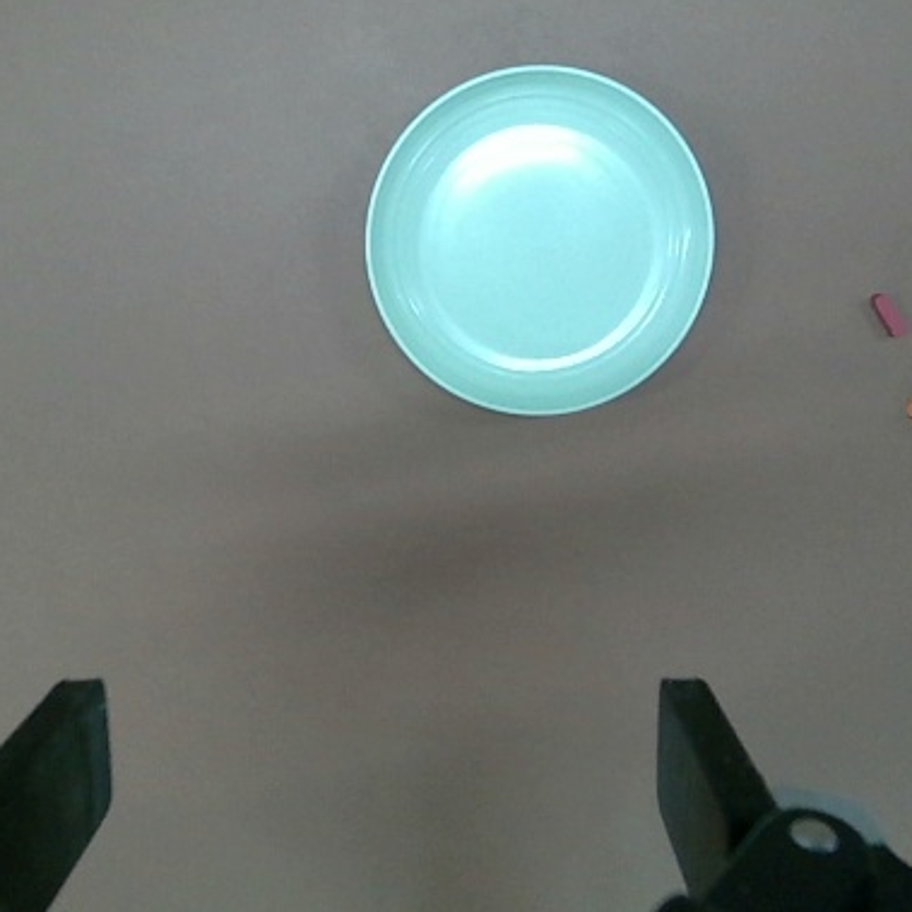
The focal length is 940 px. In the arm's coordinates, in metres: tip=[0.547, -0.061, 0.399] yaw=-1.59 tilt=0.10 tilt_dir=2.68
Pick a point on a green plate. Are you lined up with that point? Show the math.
Green plate: at (540, 237)
Going straight down, the gripper lands at: (455, 335)
Gap right in the picture: about 0.050 m
Gap up in the picture: about 0.056 m
Picture right, in the arm's axes = (cos(yaw), sin(yaw)) = (cos(-1.59), sin(-1.59)) = (-0.019, -1.000)
Picture up, in the arm's axes = (-sin(yaw), cos(yaw)) = (1.000, -0.019)
Move = gap right * picture right + gap up * picture up = 0.050 * (-0.019, -1.000) + 0.056 * (1.000, -0.019) = (0.055, -0.051) m
Goal = tip + move = (0.547, -0.061) + (0.055, -0.051) = (0.602, -0.112) m
Distance to move = sqrt(0.055^2 + (-0.051)^2) = 0.075 m
Lined up (within 0.02 m)? 0.075 >= 0.02, so no
